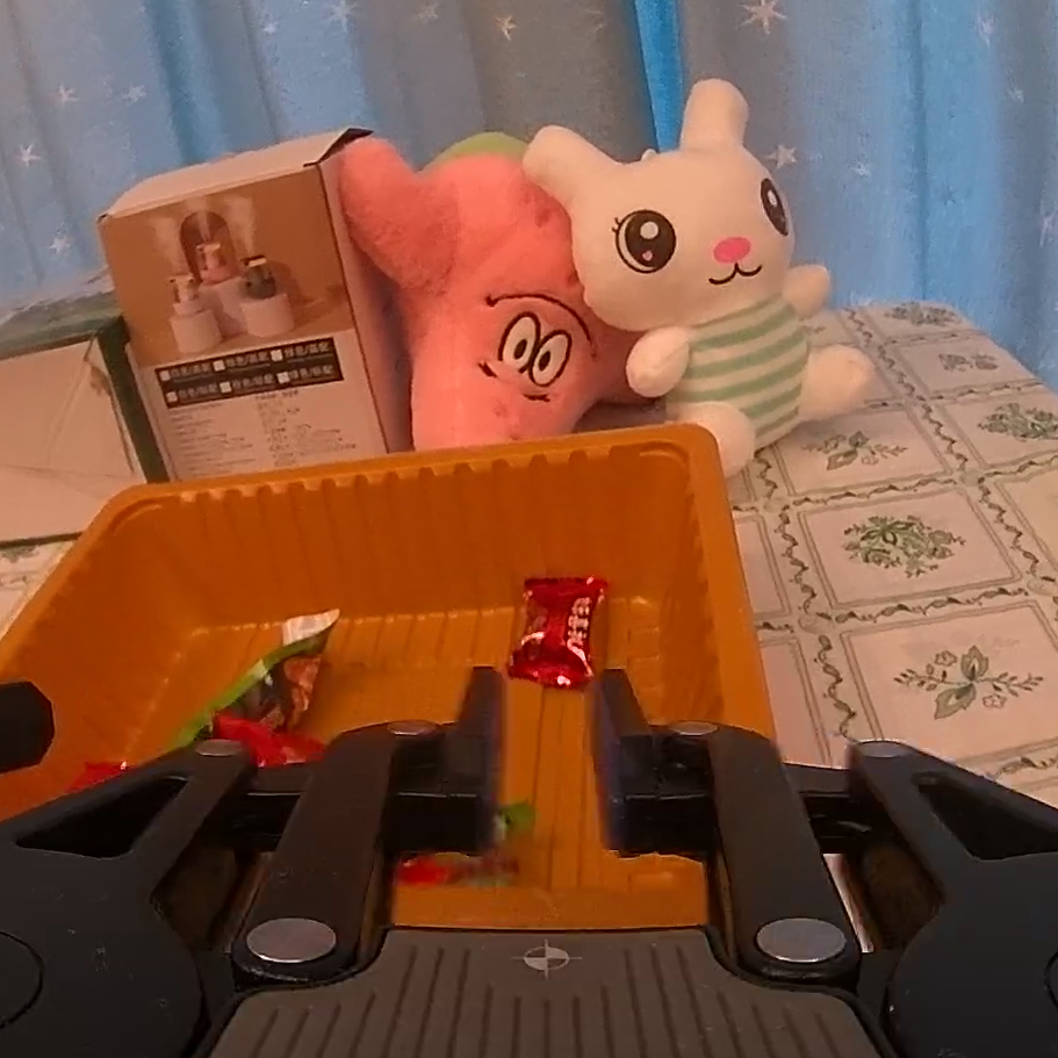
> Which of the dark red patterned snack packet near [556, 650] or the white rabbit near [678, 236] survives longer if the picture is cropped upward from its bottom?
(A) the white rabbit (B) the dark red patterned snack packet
A
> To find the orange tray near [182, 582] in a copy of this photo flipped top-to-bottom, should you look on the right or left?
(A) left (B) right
A
